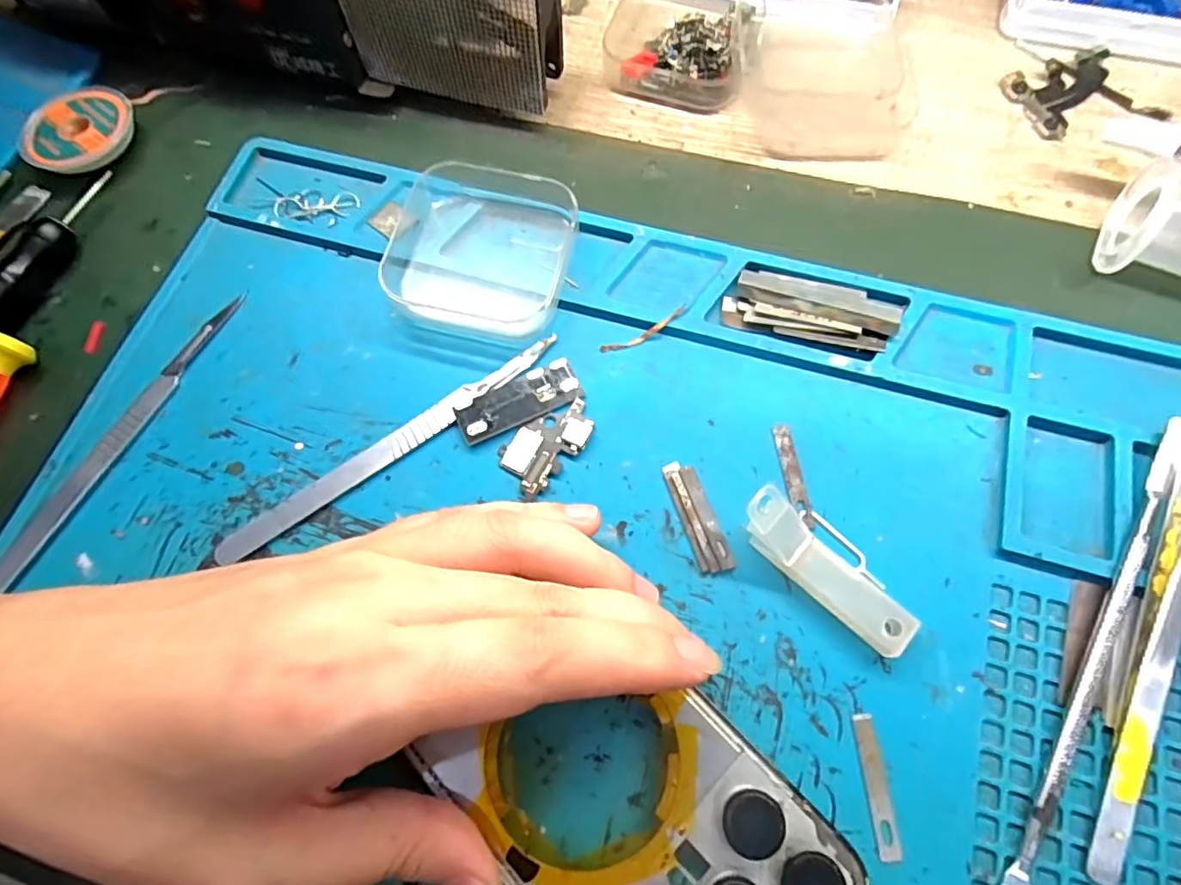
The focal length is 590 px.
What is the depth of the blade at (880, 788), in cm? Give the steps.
Edge pixels: (862, 713), (892, 863)
Real size ≈ 4.2 cm
Size in pixels = sqrt((892 - 862)^2 + (863 - 713)^2) = 153 px
Depth = focal length * real size / size in pixels = 590 * 4.2 / 153 = 16.2 cm
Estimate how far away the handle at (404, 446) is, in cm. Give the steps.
Edge pixels: (211, 561), (554, 342)
Real size ≈ 13.8 cm
Size in pixels = sqrt((554 - 211)^2 + (561 - 342)^2) = 407 px
Depth = focal length * real size / size in pixels = 590 * 13.8 / 407 = 20.0 cm
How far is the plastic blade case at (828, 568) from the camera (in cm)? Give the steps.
Edge pixels: (749, 501), (912, 638)
Real size ≈ 6.5 cm
Size in pixels = sqrt((912 - 749)^2 + (638 - 501)^2) = 213 px
Depth = focal length * real size / size in pixels = 590 * 6.5 / 213 = 18.0 cm
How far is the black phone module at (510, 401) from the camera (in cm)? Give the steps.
Edge pixels: (461, 430), (575, 373)
Real size ≈ 4.4 cm
Size in pixels = sqrt((575 - 461)^2 + (430 - 373)^2) = 127 px
Depth = focal length * real size / size in pixels = 590 * 4.4 / 127 = 20.4 cm
